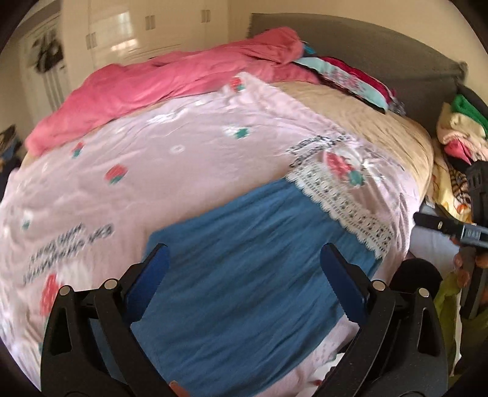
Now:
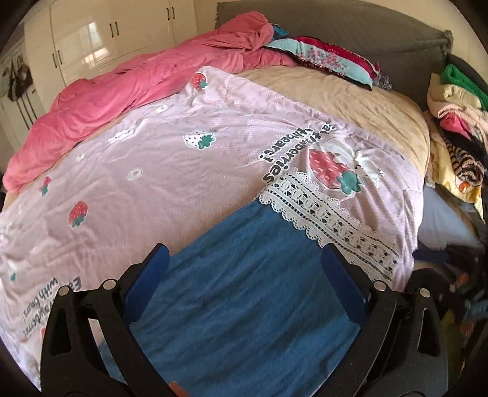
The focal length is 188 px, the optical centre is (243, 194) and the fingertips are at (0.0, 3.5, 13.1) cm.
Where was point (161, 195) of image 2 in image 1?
[202, 167]
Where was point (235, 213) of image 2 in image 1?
[268, 183]
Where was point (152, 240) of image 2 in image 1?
[193, 198]
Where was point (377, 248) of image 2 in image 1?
[375, 224]
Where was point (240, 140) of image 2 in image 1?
[271, 136]
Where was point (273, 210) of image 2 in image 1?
[296, 187]
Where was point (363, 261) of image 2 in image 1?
[364, 233]
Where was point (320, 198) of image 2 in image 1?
[333, 183]
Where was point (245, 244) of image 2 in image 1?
[276, 204]
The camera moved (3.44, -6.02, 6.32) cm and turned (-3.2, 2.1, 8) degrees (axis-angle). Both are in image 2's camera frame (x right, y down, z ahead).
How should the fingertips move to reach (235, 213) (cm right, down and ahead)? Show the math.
Same point in image 1: (268, 183)
Lens distortion: small
Without the rotation = (268, 183) rotated by (3.2, -2.1, -8) degrees = (259, 170)
Parallax in y = 170 − 213 = -43 px
Pixels from centre = 170 − 194 = -24 px
Depth = (focal length × move down − pixels from centre × move ahead) / parallax = (188 × (-6.02) − (-24) × 6.32) / (-43) = (-1131.76 − (-151.68)) / (-43) = -980.08 / (-43) = 22.8 cm
Right of the camera = (x − centre x) × depth / focal length = (235 − 243) × 22.8 / 188 = -1.0 cm
Down from the camera = (y − centre y) × depth / focal length = (213 − 194) × 22.8 / 188 = 2.3 cm
From the fingertips = (right, down, depth) − fingertips = (-1.0, 2.3, 22.8) − (0.0, 3.5, 13.1) = (-1.0, -1.2, 9.7) cm
Would the fingertips close on that exact spot? no
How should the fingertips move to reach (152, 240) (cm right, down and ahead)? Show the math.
Same point in image 1: (193, 198)
Lens distortion: too large to triangulate
Depth by eye ≈ 23.1 cm
Right of the camera ≈ -12.6 cm
Down from the camera ≈ 6.4 cm
From the fingertips = (right, down, depth) − fingertips = (-12.6, 6.4, 23.1) − (0.0, 3.5, 13.1) = (-12.6, 2.9, 10.0) cm
Would the fingertips close on that exact spot? no
